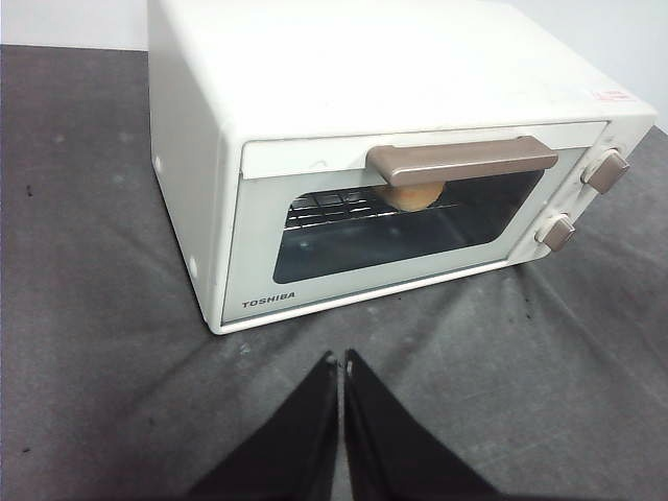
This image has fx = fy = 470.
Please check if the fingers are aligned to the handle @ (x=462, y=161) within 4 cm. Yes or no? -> no
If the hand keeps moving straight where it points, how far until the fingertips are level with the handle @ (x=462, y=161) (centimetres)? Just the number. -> 17.0
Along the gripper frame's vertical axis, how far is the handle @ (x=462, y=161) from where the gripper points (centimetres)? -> up 2.3
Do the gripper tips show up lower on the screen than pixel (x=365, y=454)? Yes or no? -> no
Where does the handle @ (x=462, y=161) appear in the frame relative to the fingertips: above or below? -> above
